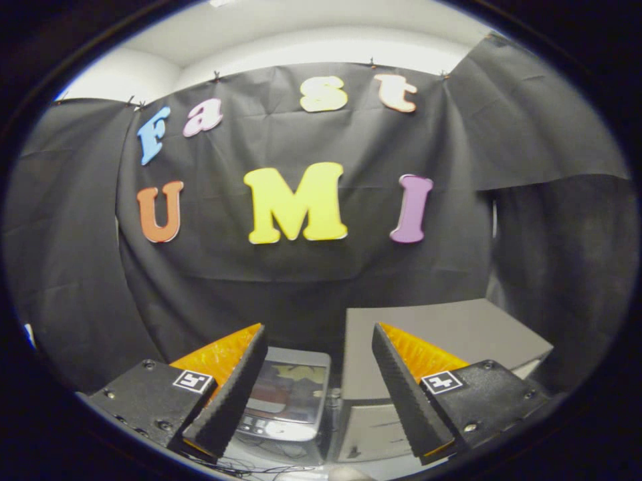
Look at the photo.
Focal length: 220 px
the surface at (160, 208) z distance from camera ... 77 centimeters
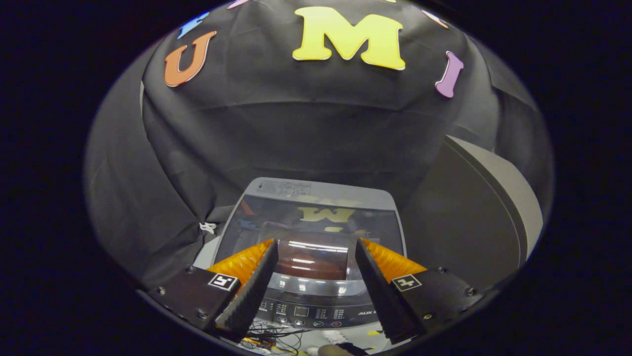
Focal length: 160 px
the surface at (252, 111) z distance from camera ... 48 centimeters
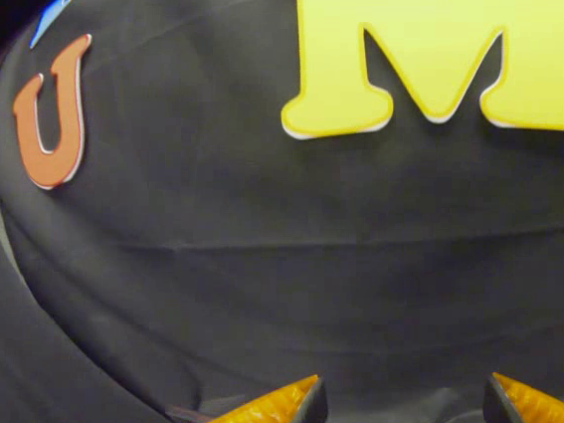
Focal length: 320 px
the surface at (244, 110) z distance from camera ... 35 centimeters
